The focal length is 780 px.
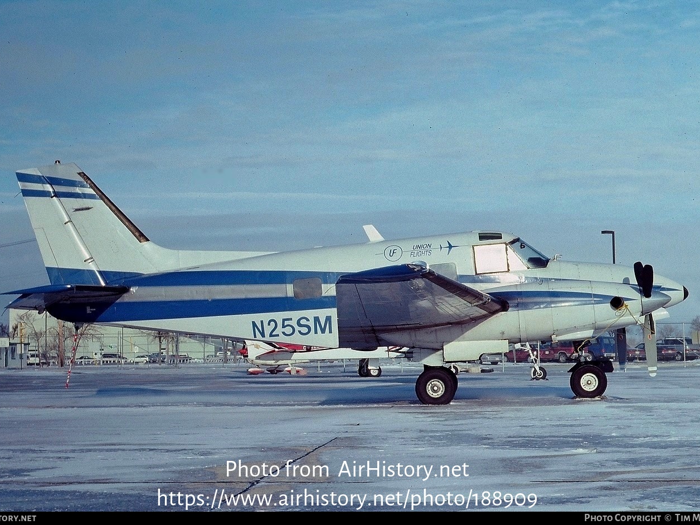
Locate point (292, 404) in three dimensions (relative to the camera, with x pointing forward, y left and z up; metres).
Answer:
(20.39, 1.49, -3.69)

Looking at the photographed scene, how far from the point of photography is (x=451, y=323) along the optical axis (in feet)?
61.8

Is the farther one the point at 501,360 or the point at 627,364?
the point at 501,360

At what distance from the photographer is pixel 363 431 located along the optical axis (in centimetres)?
1334

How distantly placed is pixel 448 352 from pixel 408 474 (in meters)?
10.4

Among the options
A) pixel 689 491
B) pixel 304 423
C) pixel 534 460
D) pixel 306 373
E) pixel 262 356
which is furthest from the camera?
pixel 306 373

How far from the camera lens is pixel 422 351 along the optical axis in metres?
19.4

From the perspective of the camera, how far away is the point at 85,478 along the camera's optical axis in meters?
8.80

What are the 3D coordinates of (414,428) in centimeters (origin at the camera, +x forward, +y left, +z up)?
(1373, -113, -290)

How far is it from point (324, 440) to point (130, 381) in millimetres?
28397

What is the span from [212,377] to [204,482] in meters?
36.6

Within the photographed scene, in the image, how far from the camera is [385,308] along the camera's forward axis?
18.5 metres

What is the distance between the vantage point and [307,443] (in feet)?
38.7

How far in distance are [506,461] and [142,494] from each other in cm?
443

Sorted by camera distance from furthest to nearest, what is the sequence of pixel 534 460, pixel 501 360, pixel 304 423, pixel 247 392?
pixel 501 360 → pixel 247 392 → pixel 304 423 → pixel 534 460

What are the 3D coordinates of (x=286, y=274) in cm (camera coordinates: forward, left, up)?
(1948, 159, -30)

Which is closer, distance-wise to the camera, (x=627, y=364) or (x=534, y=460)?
(x=534, y=460)

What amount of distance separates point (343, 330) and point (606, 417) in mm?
6968

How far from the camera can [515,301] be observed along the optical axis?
738 inches

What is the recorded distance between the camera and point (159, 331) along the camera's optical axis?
19688mm

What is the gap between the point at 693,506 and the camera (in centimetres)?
682

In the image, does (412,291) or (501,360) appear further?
(501,360)

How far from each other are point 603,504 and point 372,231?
14.6 metres
